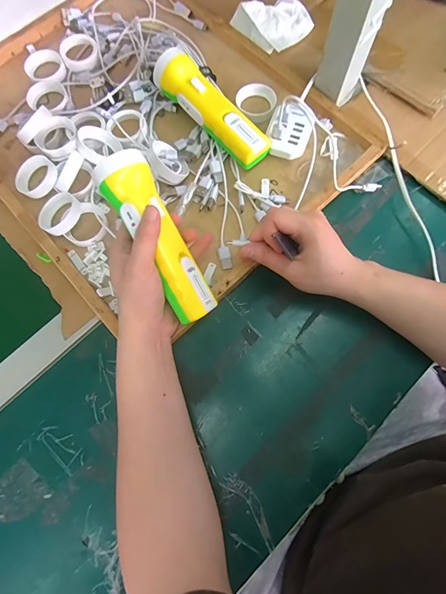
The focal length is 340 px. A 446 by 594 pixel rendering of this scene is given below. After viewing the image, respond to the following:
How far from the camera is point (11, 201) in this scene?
0.414 m

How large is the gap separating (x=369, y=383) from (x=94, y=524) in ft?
1.048

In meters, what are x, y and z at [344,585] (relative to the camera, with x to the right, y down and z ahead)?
(0.102, 0.242, 0.284)

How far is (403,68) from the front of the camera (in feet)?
1.513

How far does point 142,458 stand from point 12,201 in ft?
1.124

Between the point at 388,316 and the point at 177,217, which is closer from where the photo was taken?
the point at 388,316

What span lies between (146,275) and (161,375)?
9.5cm

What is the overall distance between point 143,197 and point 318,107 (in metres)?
0.283

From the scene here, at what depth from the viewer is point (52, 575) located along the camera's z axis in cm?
32.2

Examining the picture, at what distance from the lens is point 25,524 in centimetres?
33.3

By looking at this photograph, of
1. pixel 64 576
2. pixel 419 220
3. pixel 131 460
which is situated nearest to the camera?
pixel 131 460

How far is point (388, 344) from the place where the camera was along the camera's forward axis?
1.229 feet

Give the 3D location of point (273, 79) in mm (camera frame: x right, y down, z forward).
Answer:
(70, -298, 463)

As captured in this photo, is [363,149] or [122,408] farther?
[363,149]

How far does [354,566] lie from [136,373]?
25.0 centimetres

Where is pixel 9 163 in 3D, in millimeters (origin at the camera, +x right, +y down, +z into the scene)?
(-280, -175, 442)

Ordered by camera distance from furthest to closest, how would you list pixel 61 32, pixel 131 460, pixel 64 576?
pixel 61 32, pixel 64 576, pixel 131 460

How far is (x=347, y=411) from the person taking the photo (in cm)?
36.3

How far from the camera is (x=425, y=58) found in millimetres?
469

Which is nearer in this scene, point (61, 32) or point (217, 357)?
point (217, 357)

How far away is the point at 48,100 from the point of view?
1.570 ft

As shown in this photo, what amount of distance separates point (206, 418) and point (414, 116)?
18.36 inches

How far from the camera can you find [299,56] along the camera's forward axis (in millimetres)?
471
